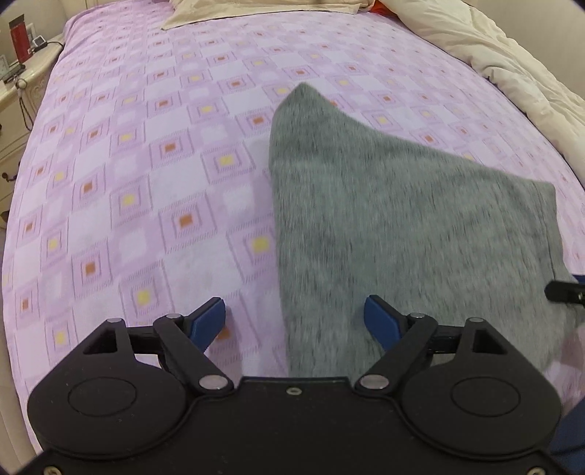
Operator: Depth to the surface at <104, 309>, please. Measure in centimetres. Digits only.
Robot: 14.1
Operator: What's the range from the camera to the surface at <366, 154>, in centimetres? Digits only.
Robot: 18.3
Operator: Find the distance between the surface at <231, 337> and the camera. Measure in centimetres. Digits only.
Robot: 14.4
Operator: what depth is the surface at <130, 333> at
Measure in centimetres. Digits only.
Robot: 7.8
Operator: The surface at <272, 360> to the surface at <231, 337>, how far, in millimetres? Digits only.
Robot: 26
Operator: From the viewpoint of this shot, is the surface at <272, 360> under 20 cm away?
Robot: yep
